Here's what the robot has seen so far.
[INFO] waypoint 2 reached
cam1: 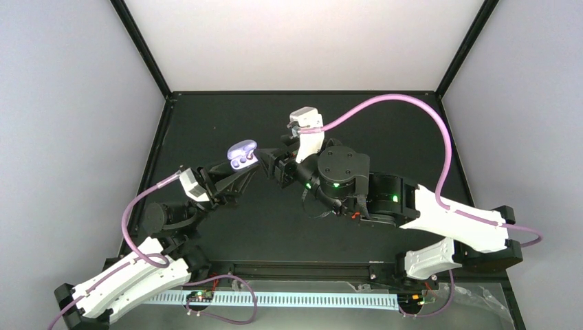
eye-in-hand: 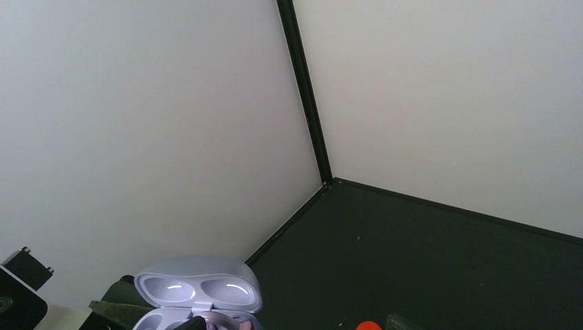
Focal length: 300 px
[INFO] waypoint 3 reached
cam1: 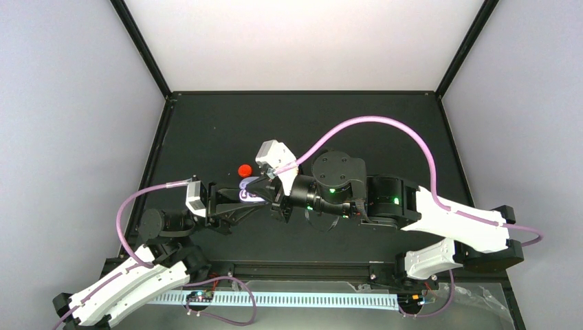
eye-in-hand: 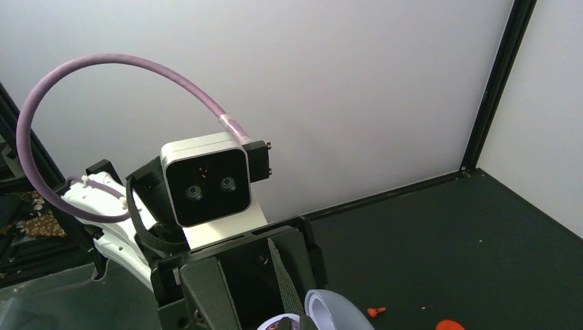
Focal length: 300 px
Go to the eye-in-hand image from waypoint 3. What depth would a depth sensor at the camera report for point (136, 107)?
~0.546 m
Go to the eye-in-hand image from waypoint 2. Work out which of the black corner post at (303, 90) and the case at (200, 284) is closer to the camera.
the case
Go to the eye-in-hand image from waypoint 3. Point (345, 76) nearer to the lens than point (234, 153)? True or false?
false
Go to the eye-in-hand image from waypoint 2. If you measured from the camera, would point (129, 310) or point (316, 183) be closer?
point (129, 310)
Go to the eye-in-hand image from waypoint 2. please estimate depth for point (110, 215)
~0.572 m
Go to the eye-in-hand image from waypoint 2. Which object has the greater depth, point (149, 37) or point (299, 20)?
point (299, 20)
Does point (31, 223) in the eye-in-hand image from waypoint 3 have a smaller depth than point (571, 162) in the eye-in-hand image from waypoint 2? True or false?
false
